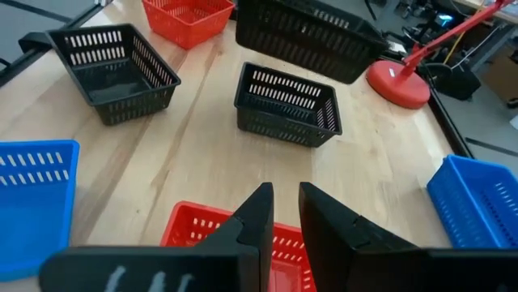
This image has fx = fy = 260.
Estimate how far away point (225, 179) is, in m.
0.327
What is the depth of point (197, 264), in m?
0.035
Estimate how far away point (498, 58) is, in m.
2.999
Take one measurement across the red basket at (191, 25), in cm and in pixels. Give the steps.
Real size: about 14.2 cm
Edge pixels: (150, 24), (225, 24)
Size in pixels = 225 - 150 = 75 px
